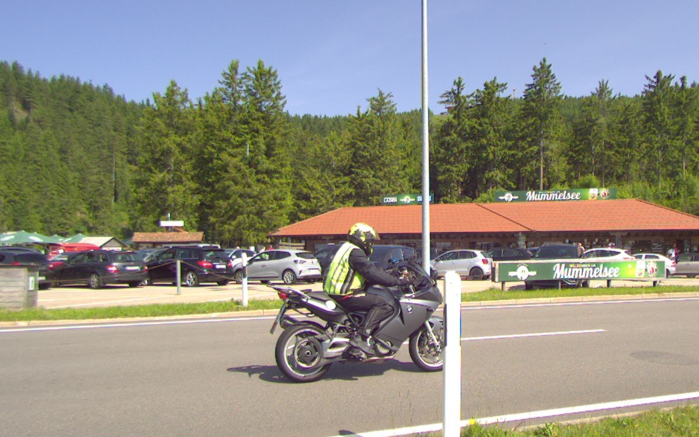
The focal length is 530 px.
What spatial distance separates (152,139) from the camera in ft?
193

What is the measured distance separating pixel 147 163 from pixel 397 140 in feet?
104

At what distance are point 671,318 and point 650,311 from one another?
1.01 m

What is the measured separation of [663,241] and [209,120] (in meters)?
44.8

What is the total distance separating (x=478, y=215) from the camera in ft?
155

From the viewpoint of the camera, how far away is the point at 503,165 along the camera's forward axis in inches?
3029

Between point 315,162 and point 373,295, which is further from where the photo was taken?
point 315,162

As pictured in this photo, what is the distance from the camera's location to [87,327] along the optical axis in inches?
357

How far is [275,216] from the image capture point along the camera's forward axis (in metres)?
54.1

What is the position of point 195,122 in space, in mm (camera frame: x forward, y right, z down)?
(62515, -17203, -10340)

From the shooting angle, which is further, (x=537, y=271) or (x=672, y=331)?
(x=537, y=271)

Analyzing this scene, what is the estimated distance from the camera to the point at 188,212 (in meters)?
57.7

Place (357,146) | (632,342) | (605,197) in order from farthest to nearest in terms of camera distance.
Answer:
(357,146)
(605,197)
(632,342)

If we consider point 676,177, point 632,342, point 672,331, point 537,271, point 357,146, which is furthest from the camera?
point 357,146

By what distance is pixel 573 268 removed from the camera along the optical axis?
1428cm

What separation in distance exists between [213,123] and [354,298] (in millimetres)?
53910

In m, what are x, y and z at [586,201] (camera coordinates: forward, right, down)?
(46.73, 21.64, -1.52)

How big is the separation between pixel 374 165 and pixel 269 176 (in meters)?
20.8

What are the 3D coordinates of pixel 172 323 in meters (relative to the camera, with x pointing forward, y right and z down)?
(9.25, -2.98, 1.72)

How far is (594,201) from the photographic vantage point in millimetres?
46483

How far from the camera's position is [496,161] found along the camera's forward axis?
78371 mm

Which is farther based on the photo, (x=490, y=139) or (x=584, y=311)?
(x=490, y=139)

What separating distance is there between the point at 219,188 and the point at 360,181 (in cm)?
2319
